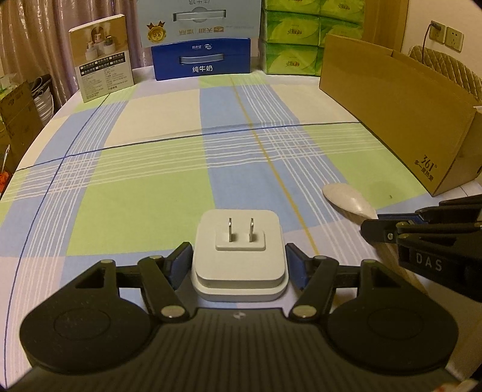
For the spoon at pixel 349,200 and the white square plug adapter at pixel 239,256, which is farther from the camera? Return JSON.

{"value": "spoon"}

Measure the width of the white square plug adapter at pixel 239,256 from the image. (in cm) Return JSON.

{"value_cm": 5.5}

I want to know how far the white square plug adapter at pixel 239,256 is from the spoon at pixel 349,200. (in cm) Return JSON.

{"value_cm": 11.8}

